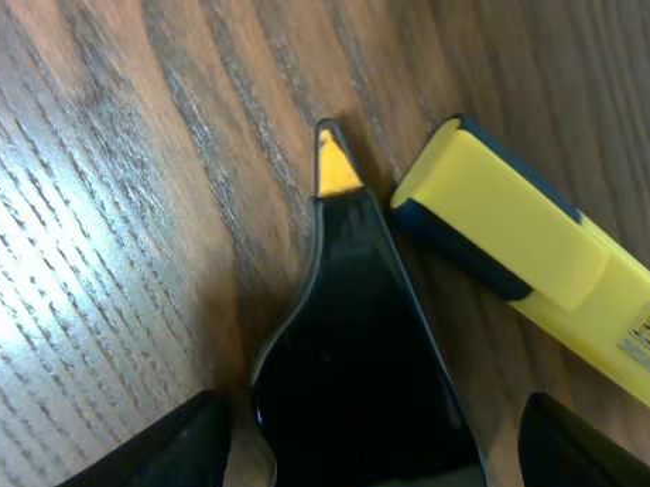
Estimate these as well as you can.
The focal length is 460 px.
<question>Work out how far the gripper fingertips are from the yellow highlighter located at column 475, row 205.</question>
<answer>Approximately 4.8 centimetres.</answer>
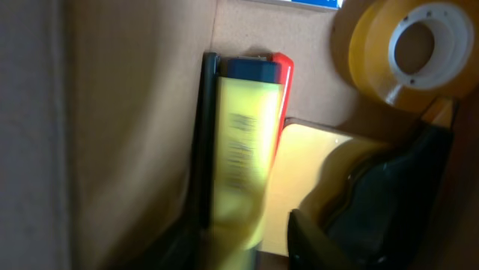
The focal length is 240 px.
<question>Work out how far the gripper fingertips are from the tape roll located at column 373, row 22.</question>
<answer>Approximately 10.7 centimetres.</answer>
